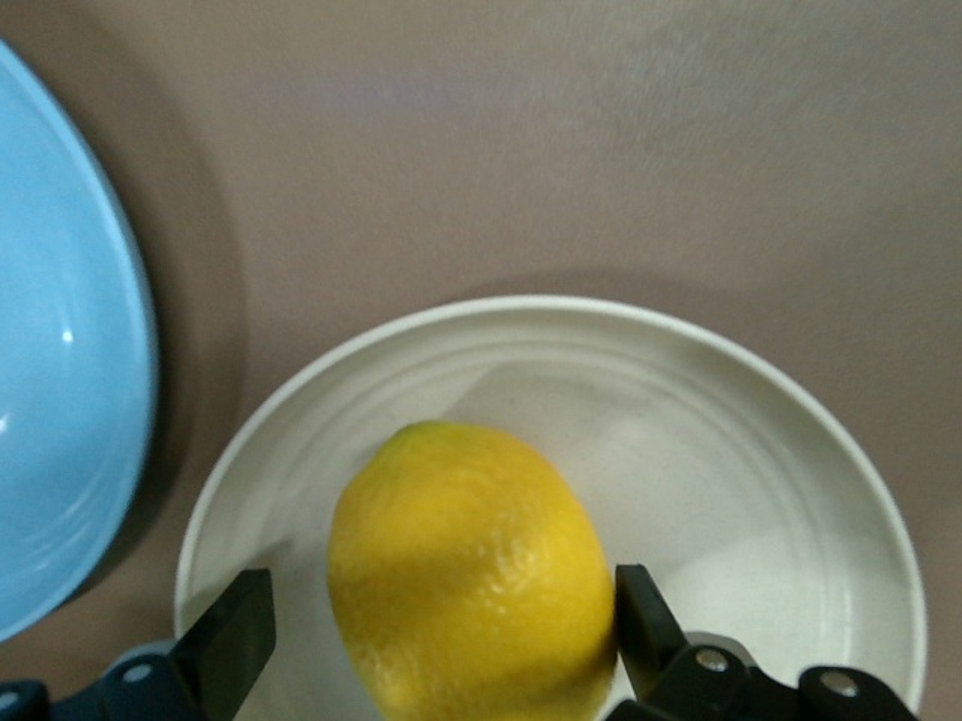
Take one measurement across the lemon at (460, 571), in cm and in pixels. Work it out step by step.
Actual size ~ 6.6 cm
Opposite edges: (328, 571), (609, 571)
Size in the image = 609 - 328 = 281 px
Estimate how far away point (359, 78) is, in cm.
15.2
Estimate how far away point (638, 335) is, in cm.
14.4
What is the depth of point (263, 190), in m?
0.16
